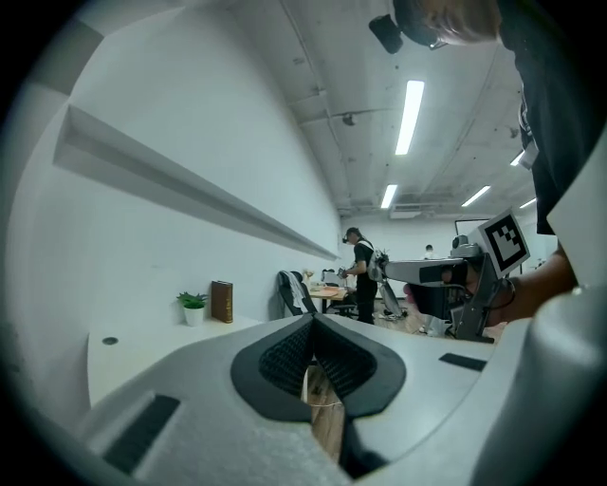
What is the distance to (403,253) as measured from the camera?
4.10 metres

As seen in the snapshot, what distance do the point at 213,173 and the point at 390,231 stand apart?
4.96 meters

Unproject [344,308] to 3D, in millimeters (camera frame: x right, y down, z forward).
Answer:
(405, 721, 1446)

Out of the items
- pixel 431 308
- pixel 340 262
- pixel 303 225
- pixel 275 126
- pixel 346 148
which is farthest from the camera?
pixel 340 262

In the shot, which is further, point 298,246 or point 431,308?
point 298,246

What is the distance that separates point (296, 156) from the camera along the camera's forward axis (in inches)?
66.34

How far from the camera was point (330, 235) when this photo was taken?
10.571 ft

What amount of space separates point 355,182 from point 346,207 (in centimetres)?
118.5

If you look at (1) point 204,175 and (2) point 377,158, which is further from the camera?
(2) point 377,158

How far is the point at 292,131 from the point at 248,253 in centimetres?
165.0

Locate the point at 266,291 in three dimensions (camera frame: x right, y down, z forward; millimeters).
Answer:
(-380, 454, 1250)

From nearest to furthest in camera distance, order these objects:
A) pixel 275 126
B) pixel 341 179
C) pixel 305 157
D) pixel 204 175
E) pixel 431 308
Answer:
1. pixel 431 308
2. pixel 204 175
3. pixel 275 126
4. pixel 305 157
5. pixel 341 179

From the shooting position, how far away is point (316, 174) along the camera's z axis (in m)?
2.51

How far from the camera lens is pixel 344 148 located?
2.40m

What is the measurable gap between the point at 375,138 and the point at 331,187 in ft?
5.34

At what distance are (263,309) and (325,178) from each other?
3037mm

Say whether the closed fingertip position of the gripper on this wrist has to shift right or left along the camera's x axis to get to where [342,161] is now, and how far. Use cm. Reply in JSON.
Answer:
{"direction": "right", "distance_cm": 71.5}

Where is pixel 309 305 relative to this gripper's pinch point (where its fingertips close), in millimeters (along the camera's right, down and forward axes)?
(16, 612, 1338)

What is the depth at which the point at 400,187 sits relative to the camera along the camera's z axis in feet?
11.15

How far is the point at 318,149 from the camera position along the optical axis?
236.5cm

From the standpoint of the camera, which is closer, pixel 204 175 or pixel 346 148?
pixel 204 175

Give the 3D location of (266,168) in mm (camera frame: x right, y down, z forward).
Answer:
(-336, -619, 1092)

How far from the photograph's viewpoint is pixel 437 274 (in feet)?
0.42

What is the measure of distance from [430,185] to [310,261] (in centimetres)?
391.8

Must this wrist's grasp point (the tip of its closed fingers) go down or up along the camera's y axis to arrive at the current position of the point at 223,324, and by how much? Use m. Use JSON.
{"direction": "down", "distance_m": 0.391}

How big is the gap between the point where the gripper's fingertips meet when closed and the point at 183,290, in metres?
0.84

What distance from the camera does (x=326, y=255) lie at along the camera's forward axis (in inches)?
131.40
